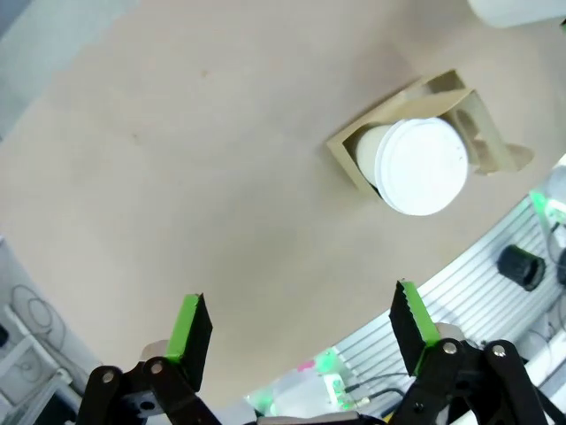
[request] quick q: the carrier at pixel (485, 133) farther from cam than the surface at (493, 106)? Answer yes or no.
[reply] No
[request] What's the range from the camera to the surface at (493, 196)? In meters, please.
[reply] 0.454
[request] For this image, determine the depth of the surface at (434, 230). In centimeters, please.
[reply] 46.0
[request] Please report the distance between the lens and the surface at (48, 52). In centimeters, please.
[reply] 110.0
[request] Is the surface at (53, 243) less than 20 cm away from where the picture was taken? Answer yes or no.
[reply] No
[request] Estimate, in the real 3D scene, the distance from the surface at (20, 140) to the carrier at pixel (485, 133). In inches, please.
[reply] 24.3
